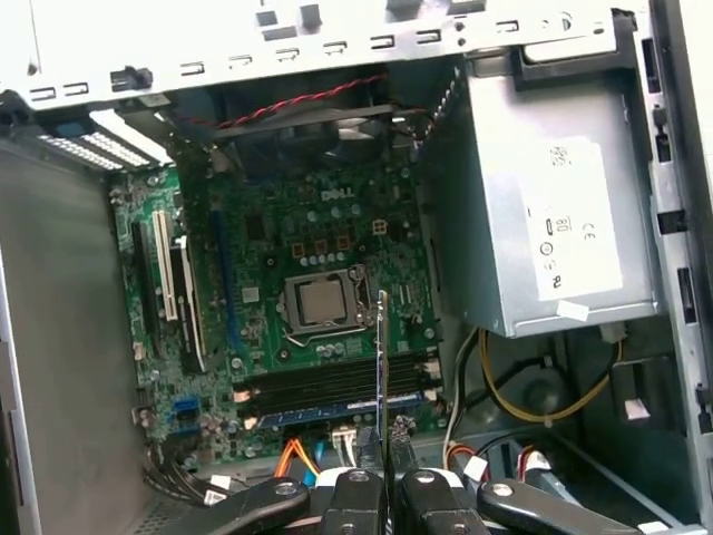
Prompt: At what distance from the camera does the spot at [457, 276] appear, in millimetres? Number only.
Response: 303

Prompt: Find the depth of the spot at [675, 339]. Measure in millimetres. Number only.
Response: 211

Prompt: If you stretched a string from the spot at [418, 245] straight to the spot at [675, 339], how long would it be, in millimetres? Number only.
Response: 189

